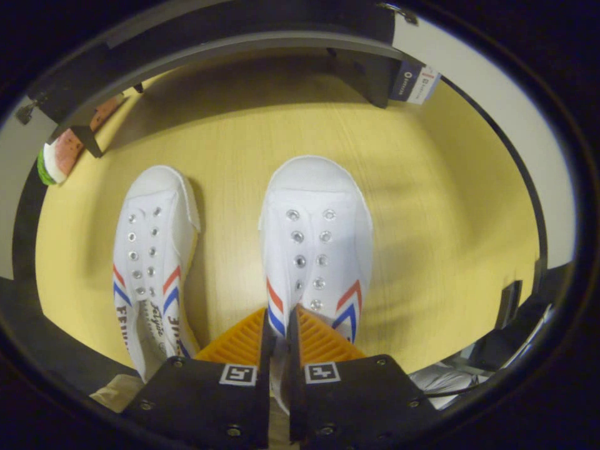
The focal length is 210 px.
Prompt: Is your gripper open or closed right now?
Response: Nearly closed, with a narrow gap.

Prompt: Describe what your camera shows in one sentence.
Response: A fisheye view shows a pair of white shoes with red and blue stripes on a light wooden surface, with my gripper's orange fingers at the right-hand shoe.

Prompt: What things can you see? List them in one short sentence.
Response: I can see two white shoes, a light wooden surface, a watermelon-patterned object, a small box and my gripper's orange fingers.

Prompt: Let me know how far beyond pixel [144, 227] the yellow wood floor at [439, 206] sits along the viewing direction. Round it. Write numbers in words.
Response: Seven centimetres

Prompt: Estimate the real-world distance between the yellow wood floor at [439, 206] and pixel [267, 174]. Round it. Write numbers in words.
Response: Twenty centimetres

